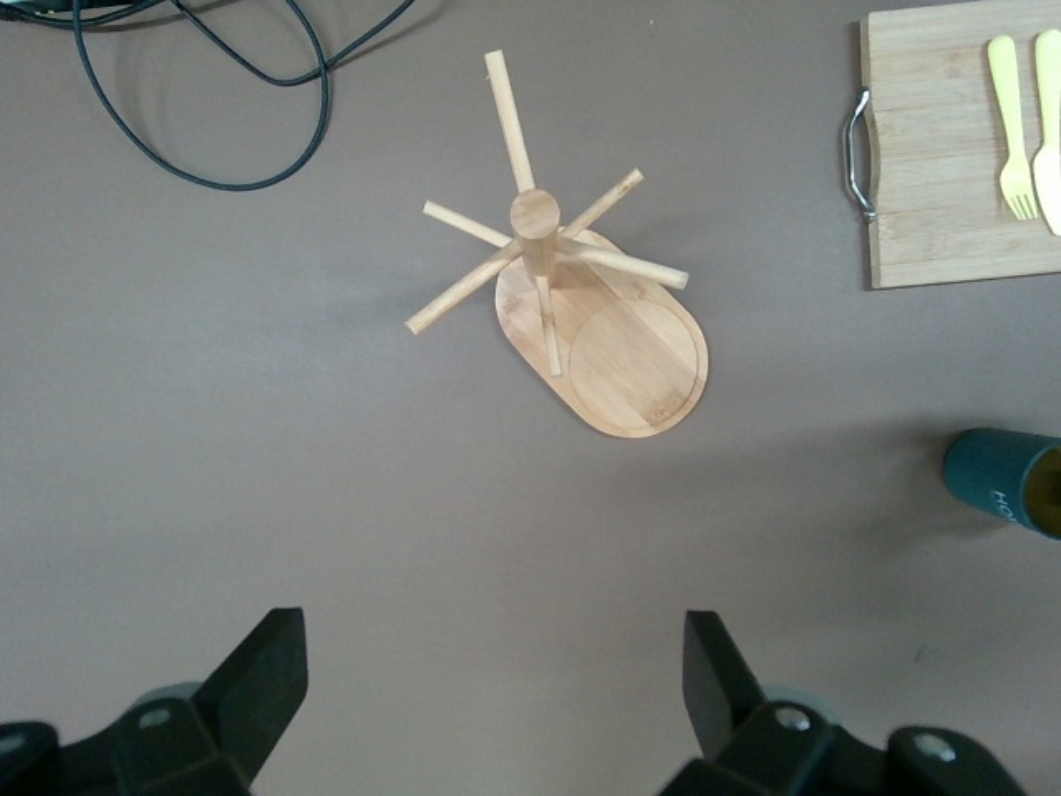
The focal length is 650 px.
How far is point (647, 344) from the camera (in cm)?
59.1
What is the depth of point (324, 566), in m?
0.624
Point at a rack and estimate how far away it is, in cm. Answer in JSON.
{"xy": [622, 339], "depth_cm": 59.1}
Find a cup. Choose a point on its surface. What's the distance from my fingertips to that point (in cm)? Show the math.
Where the fingertips would meet: at (495, 648), depth ≈ 16.4 cm
Cup: at (997, 478), depth ≈ 53.1 cm
Ahead = object depth - fingertip depth = 53.1 - 16.4 = 36.7 cm
Right of the fingertips ≈ 39.5 cm
Down from the fingertips ≈ -0.1 cm
Total distance = sqrt(ahead^2 + right^2 + down^2) = sqrt(36.7^2 + 39.5^2 + (-0.1)^2) = 53.9 cm
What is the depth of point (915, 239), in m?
0.574
